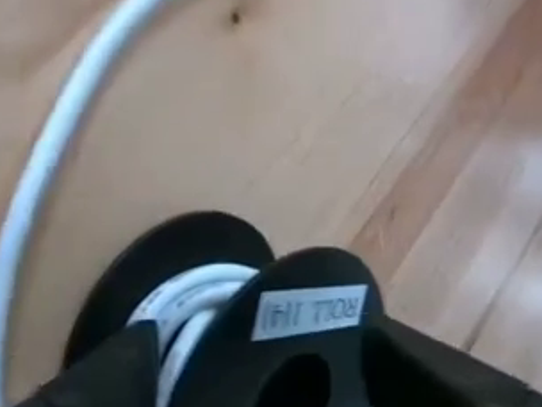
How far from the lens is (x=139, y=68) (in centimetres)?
11.5

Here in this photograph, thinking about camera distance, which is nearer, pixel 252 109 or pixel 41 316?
pixel 41 316

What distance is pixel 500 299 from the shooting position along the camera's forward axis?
0.924 ft

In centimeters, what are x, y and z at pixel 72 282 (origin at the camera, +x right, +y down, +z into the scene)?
(-4.0, 1.6, 11.2)

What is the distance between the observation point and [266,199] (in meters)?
0.149

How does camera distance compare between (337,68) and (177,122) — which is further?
(337,68)

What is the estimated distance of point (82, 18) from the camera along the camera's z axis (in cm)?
10.4

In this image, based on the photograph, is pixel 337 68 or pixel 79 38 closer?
pixel 79 38

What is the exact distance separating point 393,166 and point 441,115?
0.101 feet

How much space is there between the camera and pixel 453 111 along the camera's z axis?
211 millimetres

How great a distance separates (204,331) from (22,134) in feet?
0.156

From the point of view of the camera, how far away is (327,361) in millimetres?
121

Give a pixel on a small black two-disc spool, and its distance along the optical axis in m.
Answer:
(262, 404), 0.116 m

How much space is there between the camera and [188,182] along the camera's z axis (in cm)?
12.9

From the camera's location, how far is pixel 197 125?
0.420 feet

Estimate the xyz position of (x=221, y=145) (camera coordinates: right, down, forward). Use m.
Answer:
(-0.012, -0.013, 0.135)

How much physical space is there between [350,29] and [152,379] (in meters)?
0.110

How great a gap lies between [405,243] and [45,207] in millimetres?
135
